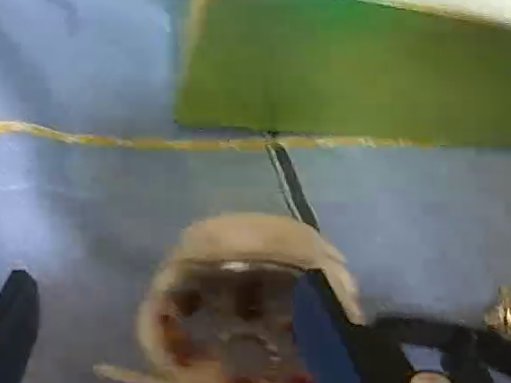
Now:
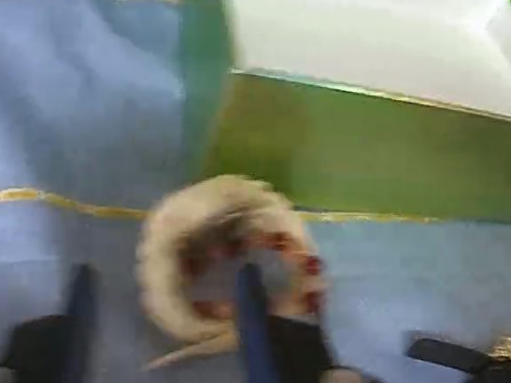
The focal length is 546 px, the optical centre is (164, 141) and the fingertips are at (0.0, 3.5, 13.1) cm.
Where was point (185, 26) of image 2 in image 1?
out of view
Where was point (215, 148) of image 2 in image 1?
[195, 66]
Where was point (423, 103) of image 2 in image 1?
[415, 8]
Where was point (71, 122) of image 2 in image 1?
[54, 59]
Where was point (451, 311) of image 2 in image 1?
[467, 241]
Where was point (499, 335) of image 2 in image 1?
out of view
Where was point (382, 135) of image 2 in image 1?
[377, 51]
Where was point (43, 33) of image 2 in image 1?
out of view
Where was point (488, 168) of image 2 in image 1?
[496, 88]
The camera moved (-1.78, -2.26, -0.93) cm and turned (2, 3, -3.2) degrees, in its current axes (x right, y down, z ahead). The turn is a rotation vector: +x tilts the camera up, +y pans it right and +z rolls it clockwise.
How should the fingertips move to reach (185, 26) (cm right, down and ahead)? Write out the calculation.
Same point in image 1: out of view, so can't triangulate
Estimated depth ~ 28.8 cm
Right of the camera = (x - centre x) * depth / focal length = (185 - 164) * 28.8 / 546 = 1.1 cm
Down from the camera = (y - centre y) * depth / focal length = (26 - 141) * 28.8 / 546 = -6.1 cm
Offset = (right, down, depth) - fingertips = (1.1, -6.1, 28.8) - (0.0, 3.5, 13.1) = (1.1, -9.6, 15.7) cm
Would closing now pinch that exact spot? no
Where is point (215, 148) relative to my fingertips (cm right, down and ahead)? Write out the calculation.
Same point in image 1: (195, 66)
Lens distortion: small
With the camera's turn undone = (195, 66) rotated by (-2, -3, 3.2) degrees = (170, 86)
Disparity in y = 86 - 148 = -62 px
Pixels from centre = 86 - 141 = -55 px
Depth = (focal length * move down - pixels from centre * move ahead) / disparity = (546 * (-2.26) - (-55) * (-0.93)) / (-62) = (-1233.96 - 51.15) / (-62) = -1285.11 / (-62) = 20.7 cm
Right of the camera = (x - centre x) * depth / focal length = (215 - 164) * 20.7 / 546 = 1.9 cm
Down from the camera = (y - centre y) * depth / focal length = (148 - 141) * 20.7 / 546 = 0.3 cm
Offset = (right, down, depth) - fingertips = (1.9, 0.3, 20.7) - (0.0, 3.5, 13.1) = (1.9, -3.2, 7.6) cm
Would closing now pinch that exact spot? no
